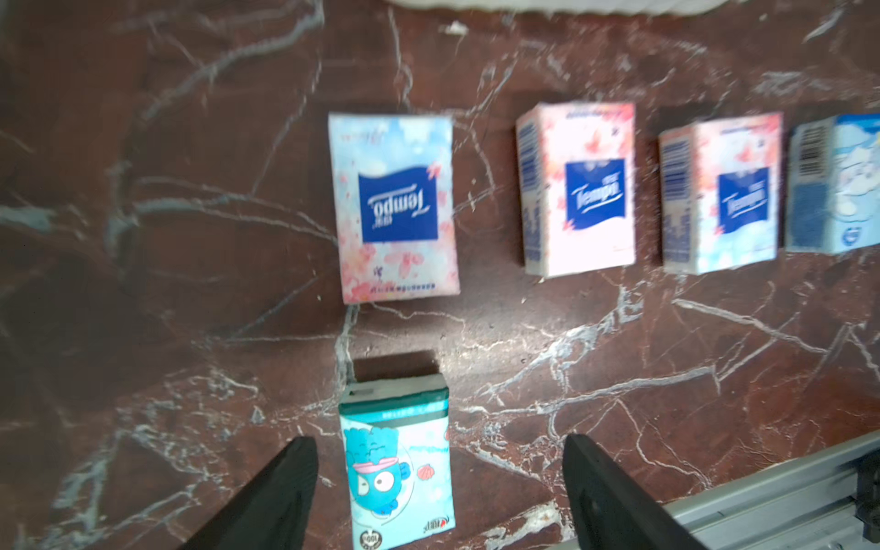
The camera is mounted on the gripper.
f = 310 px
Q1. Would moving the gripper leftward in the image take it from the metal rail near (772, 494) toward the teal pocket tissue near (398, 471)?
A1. yes

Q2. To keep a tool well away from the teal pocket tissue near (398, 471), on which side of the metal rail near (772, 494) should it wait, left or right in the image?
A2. right

